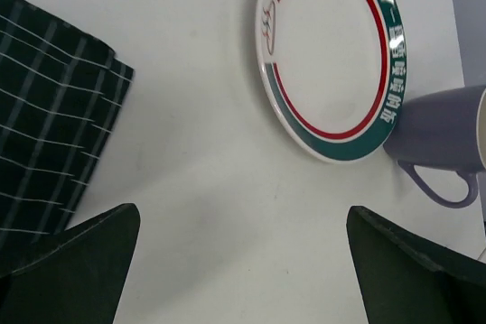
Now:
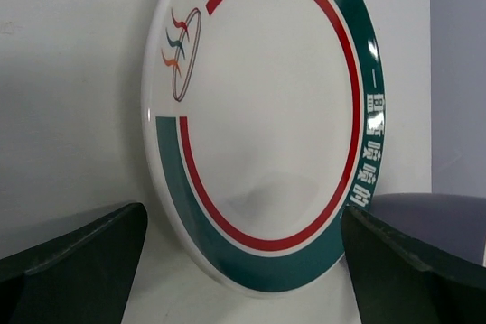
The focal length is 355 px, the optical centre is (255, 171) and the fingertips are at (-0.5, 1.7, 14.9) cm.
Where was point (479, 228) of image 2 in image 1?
[471, 108]
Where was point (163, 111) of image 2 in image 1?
[266, 61]
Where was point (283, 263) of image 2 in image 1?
[343, 146]
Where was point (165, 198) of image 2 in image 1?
[276, 107]
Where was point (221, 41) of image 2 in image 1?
[287, 15]
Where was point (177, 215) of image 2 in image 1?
[281, 114]
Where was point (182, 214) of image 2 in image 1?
[283, 114]
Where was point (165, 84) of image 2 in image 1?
[265, 46]
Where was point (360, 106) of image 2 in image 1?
[385, 38]
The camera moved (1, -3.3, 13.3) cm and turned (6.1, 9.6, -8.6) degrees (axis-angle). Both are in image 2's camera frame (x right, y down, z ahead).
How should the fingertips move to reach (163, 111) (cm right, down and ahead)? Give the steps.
In image 1: (266, 61)
Lens distortion: small
With the camera's turn undone = (266, 61) rotated by (-6.1, -9.6, 8.6) degrees = (220, 99)
Disparity in x = 220 - 163 = 57 px
Pixels from centre = 220 - 255 = -35 px
Depth = (focal length · move right - pixels from centre · move ahead) / disparity = (355 · 1 - (-35) · 13.3) / 57 = (355 - (-465.5)) / 57 = 820.5 / 57 = 14.4 cm
Right of the camera = (x - centre x) · depth / focal length = (163 - 255) · 14.4 / 355 = -3.7 cm
Down from the camera = (y - centre y) · depth / focal length = (111 - 171) · 14.4 / 355 = -2.4 cm
Offset = (right, down, depth) - fingertips = (-3.7, -2.4, 14.4) - (-0.5, 1.7, 14.9) = (-3.2, -4.1, -0.5) cm
Between the fingers? no
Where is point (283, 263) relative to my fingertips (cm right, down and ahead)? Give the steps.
In image 1: (343, 146)
Lens distortion: small
With the camera's turn undone = (343, 146) rotated by (-6.1, -9.6, 8.6) degrees = (282, 193)
Disparity in y = 193 - 263 = -70 px
Pixels from centre = 193 - 171 = 22 px
Depth = (focal length · move down - pixels from centre · move ahead) / disparity = (355 · (-3.3) - 22 · 13.3) / (-70) = (-1171.5 - 292.6) / (-70) = -1464.1 / (-70) = 20.9 cm
Right of the camera = (x - centre x) · depth / focal length = (283 - 255) · 20.9 / 355 = 1.6 cm
Down from the camera = (y - centre y) · depth / focal length = (263 - 171) · 20.9 / 355 = 5.4 cm
Offset = (right, down, depth) - fingertips = (1.6, 5.4, 20.9) - (-0.5, 1.7, 14.9) = (2.1, 3.7, 6.0) cm
Between the fingers? no
